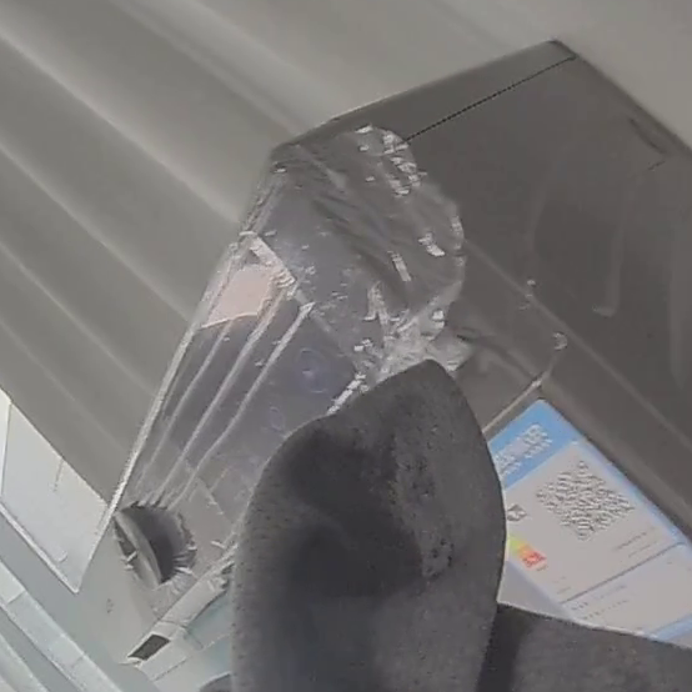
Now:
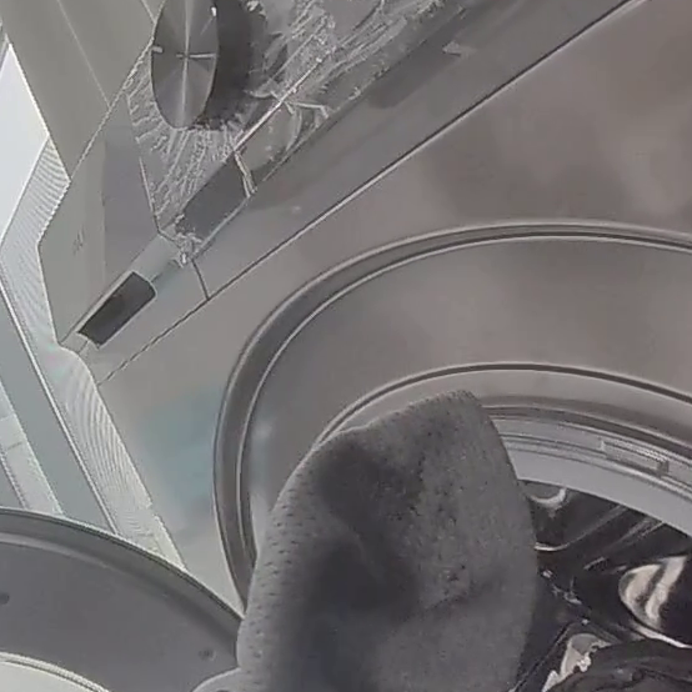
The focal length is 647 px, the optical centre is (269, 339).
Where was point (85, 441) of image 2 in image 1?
hidden
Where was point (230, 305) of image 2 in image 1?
[217, 647]
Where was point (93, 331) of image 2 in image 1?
[137, 653]
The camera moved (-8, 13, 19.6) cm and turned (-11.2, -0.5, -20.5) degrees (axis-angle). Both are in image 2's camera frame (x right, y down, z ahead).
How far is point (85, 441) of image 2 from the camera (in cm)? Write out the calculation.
Match in image 1: hidden, so can't triangulate
Depth ≈ 254.8 cm
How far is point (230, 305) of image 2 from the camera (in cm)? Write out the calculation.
Match in image 1: (217, 647)
Lens distortion: too large to triangulate
Depth ≈ 30.2 cm
